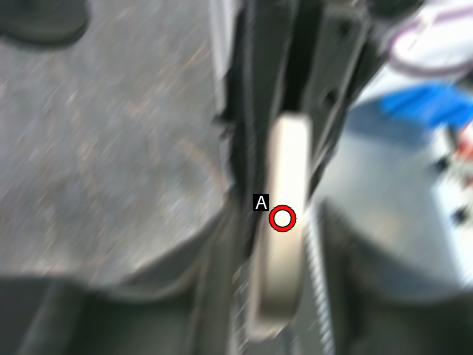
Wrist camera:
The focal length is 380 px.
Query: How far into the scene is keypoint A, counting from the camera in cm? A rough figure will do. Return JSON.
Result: {"value_cm": 12}
